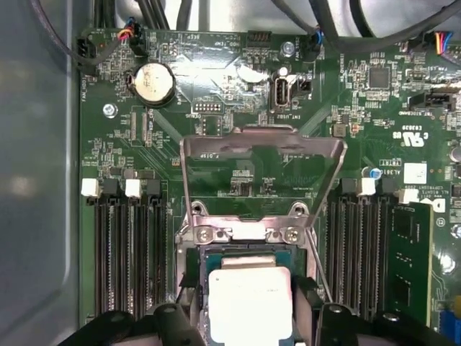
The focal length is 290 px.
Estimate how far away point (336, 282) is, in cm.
15.7
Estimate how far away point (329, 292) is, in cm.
15.6
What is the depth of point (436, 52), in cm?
14.4
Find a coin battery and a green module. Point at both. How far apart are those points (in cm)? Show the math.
Coin battery: pixel (153, 81), depth ≈ 14.8 cm
Green module: pixel (411, 259), depth ≈ 13.8 cm
Offset in the image plane ≈ 15.6 cm
Depth offset = 14.8 - 13.8 = 1.0 cm
Straight-line distance = √(offset in the image plane² + depth offset²) = √(15.6² + 1.0²) = 15.6 cm
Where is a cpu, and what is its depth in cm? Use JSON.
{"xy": [250, 306], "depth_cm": 13.5}
